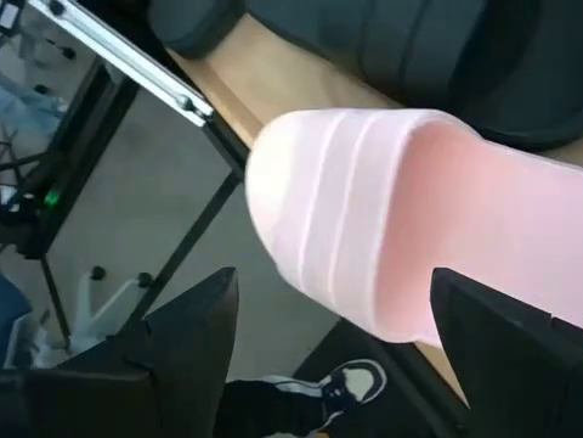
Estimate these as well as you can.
Do the gripper's fingertips sit more than 100 mm away from the pink slide at column 389, row 196, measured in a straight line? Answer yes or no.
No
Measured from the camera's view, what's the offset of the black slide at column 521, row 65 from the pink slide at column 389, row 196 in left/right, up/down and forward/back? Use mm. Roughly is fine. Count right and up and forward as positive.
61, 57, 22
